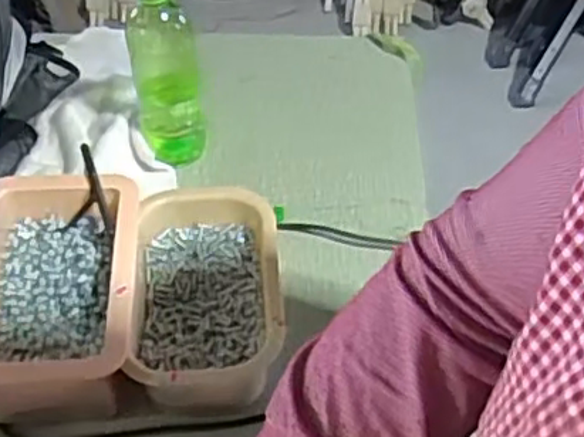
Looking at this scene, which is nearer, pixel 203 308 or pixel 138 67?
pixel 203 308

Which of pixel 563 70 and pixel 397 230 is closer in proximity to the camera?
pixel 397 230

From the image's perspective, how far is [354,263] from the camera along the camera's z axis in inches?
31.40

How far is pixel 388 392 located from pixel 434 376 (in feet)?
0.07

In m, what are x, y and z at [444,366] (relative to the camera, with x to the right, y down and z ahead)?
(0.071, 0.069, 0.384)

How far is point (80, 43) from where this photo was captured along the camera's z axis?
1.05 meters

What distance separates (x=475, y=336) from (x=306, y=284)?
1.309ft

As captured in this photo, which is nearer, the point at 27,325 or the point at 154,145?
the point at 27,325

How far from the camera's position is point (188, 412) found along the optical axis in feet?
2.18

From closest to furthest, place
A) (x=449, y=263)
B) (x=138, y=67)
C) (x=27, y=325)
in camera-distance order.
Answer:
(x=449, y=263), (x=27, y=325), (x=138, y=67)

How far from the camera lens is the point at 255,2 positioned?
8.596 ft

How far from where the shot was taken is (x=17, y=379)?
23.40 inches

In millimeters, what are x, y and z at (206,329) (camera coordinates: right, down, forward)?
(-72, 95, 702)

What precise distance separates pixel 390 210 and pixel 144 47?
297mm

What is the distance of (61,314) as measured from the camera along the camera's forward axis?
70.1 centimetres

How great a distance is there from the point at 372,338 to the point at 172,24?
498 millimetres

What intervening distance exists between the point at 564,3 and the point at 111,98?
5.879ft

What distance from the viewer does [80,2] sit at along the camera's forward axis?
2.65 meters

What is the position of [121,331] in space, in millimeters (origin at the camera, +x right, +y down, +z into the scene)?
(-128, 85, 624)

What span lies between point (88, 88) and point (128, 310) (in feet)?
1.35

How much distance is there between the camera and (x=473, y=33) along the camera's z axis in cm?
253.6

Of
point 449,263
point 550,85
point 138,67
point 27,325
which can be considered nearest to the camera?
point 449,263

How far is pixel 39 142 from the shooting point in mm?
893
